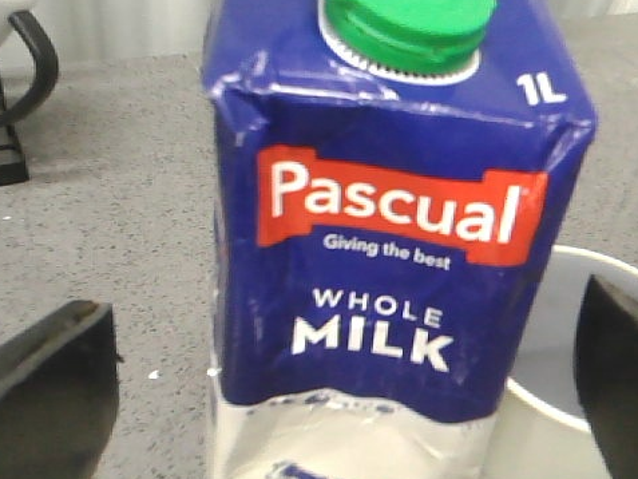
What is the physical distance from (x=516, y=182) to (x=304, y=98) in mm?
39

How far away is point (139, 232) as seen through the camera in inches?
15.06

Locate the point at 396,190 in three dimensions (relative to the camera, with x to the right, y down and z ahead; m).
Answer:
(0.013, -0.008, 0.114)

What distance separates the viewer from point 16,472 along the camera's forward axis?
86 millimetres

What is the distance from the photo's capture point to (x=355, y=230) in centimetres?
11.9

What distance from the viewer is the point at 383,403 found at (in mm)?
144

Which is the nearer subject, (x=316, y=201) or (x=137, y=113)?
(x=316, y=201)

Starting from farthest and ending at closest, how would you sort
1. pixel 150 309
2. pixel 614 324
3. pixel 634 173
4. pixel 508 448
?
pixel 634 173 > pixel 150 309 > pixel 508 448 > pixel 614 324

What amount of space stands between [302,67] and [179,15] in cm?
48.5

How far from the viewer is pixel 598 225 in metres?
0.447

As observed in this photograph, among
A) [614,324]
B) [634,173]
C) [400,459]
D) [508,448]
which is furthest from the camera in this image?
[634,173]

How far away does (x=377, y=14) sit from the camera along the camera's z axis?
106 mm

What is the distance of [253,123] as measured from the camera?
0.106 metres

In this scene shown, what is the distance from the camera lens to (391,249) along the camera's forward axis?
0.121m

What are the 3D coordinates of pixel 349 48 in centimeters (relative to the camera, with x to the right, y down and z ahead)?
(0.5, -3.3, 11.2)

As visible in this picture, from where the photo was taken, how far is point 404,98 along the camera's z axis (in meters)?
0.105

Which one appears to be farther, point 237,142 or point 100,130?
point 100,130

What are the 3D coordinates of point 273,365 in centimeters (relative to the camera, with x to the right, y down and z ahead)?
(-0.9, 2.6, 14.0)

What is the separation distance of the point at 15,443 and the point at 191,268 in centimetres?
28.0

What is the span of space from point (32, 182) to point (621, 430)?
1.249 feet

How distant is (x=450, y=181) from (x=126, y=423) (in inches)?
8.62

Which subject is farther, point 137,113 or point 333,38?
point 137,113
